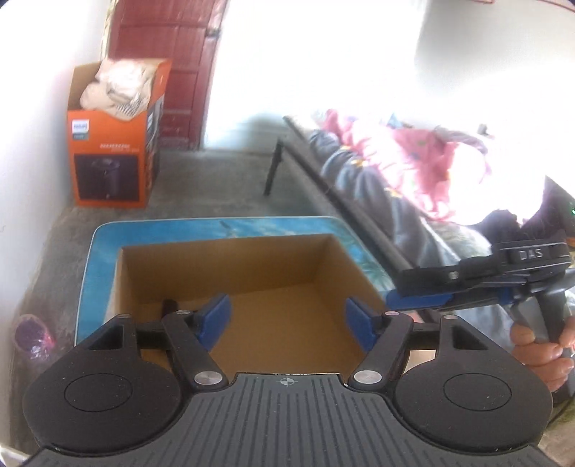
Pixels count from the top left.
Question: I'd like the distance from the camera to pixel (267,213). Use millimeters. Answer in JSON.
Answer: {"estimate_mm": 1466}

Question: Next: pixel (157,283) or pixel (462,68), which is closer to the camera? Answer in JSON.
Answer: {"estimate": "pixel (157,283)"}

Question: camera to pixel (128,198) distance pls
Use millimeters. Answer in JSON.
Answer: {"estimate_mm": 1162}

